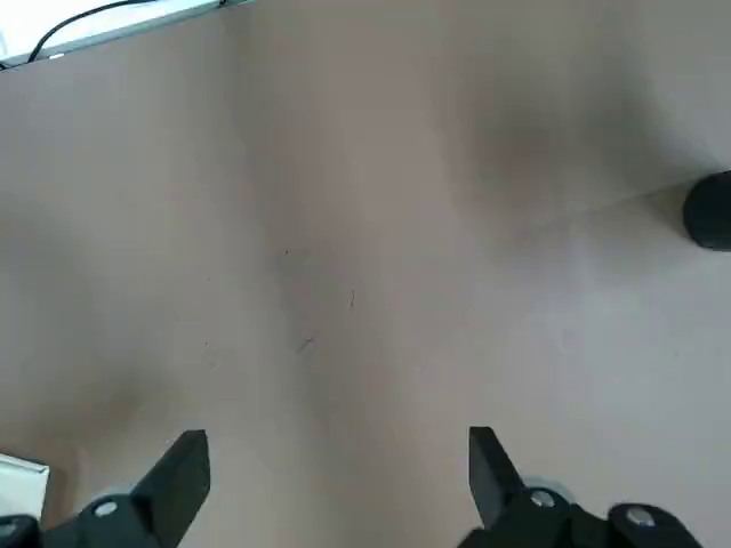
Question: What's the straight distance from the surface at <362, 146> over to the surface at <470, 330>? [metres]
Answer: 0.261 m

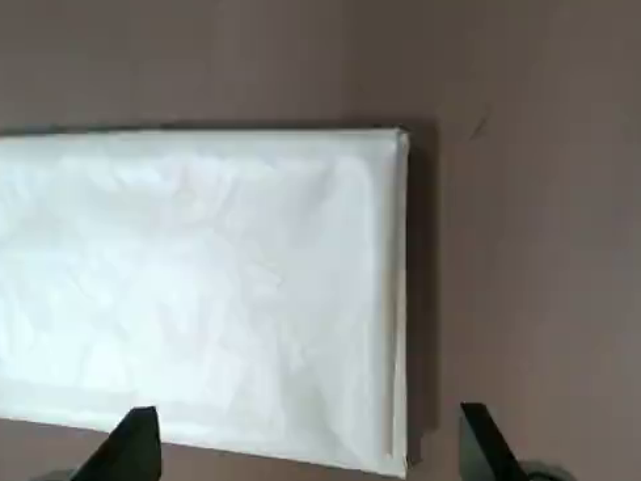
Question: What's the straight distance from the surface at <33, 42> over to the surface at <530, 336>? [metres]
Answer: 0.394 m

